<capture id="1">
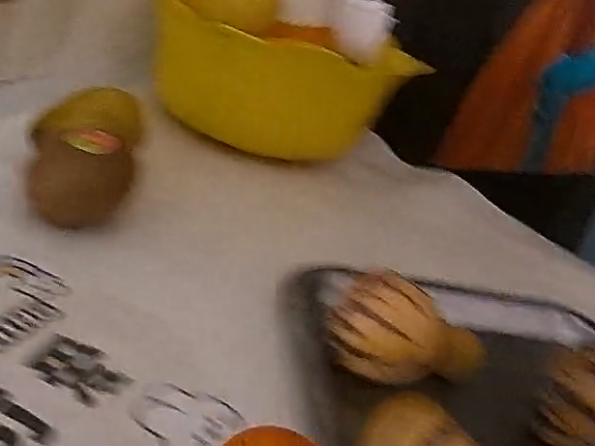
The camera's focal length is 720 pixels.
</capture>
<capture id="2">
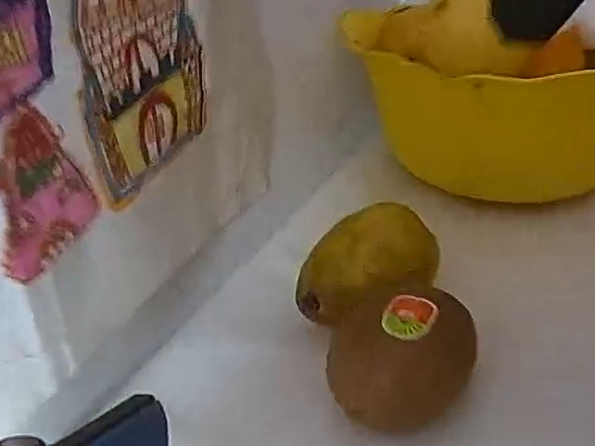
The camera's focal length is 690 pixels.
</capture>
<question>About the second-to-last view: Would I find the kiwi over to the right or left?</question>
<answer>left</answer>
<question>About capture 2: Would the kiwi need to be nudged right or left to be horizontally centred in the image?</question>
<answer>left</answer>
